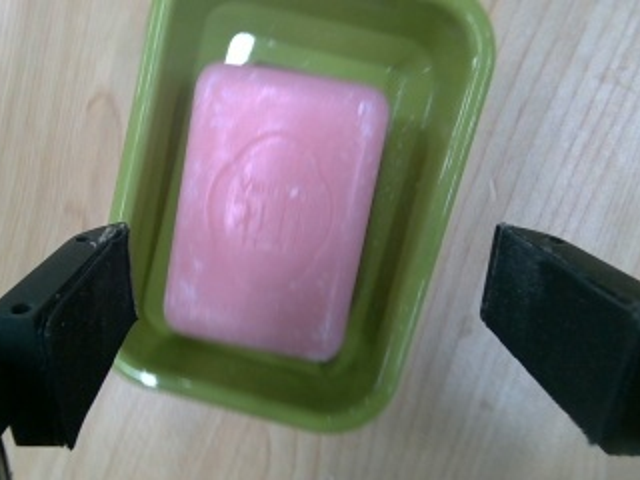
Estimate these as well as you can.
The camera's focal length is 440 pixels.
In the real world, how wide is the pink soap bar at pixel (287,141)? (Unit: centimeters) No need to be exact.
5 centimeters.
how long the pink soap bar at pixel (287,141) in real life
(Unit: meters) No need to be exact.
0.07 meters.
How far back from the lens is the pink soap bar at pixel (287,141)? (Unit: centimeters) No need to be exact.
11 centimeters.
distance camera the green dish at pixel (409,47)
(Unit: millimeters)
126 millimeters.
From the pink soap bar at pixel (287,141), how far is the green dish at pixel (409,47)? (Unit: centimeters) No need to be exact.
5 centimeters.
